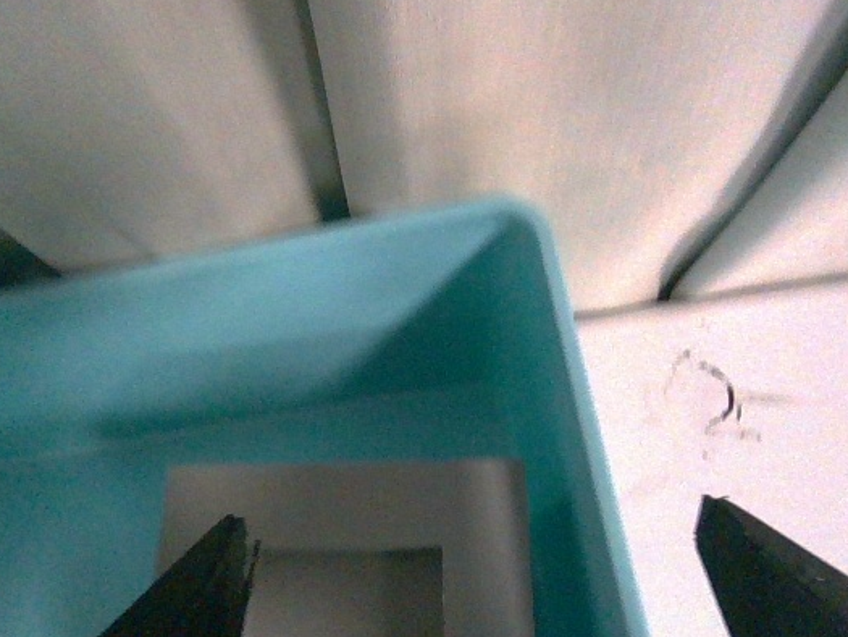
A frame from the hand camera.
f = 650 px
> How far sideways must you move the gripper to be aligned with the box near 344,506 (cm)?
2.0 centimetres left.
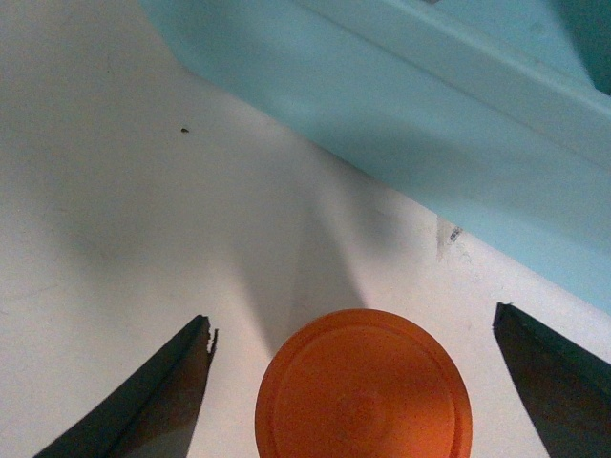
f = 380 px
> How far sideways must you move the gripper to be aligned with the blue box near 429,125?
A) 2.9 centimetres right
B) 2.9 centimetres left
A
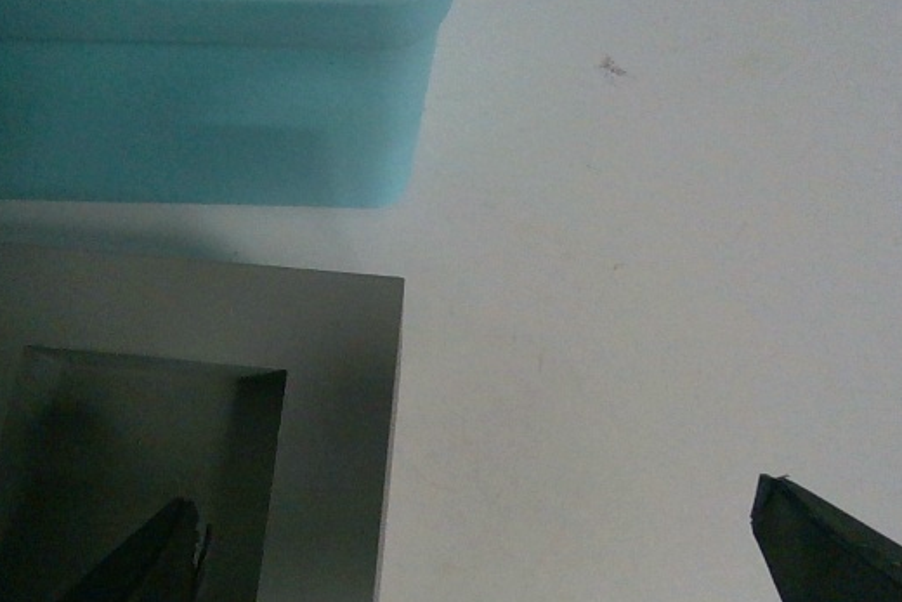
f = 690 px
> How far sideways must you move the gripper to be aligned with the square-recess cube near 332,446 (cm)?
1.9 centimetres left.
